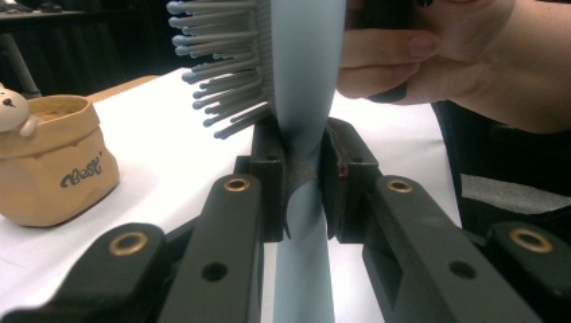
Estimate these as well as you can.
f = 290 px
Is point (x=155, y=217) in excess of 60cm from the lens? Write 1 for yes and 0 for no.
0
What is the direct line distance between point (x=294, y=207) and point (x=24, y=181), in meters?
0.209m
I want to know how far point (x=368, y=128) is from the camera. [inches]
14.6in
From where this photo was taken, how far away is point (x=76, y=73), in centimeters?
168.4cm
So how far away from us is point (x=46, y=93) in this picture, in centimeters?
147.2cm
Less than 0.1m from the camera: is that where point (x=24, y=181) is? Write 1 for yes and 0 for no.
0
